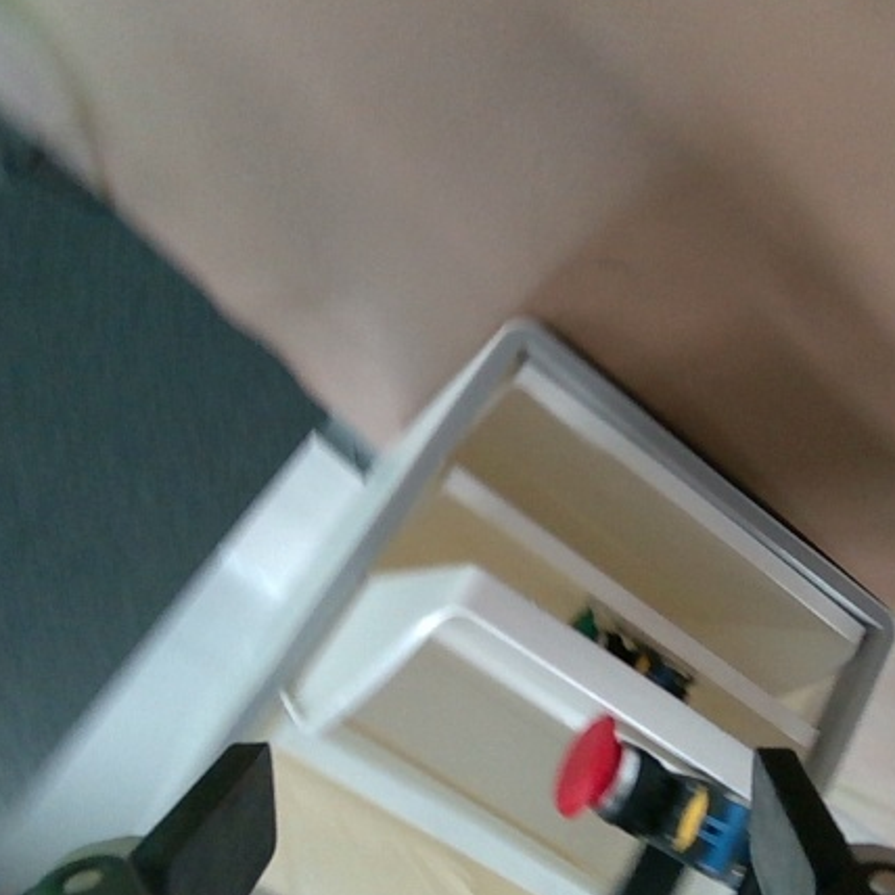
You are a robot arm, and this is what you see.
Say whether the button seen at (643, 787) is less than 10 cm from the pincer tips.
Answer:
nope
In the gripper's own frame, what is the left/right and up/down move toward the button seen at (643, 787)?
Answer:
right 4.0 cm / down 6.3 cm
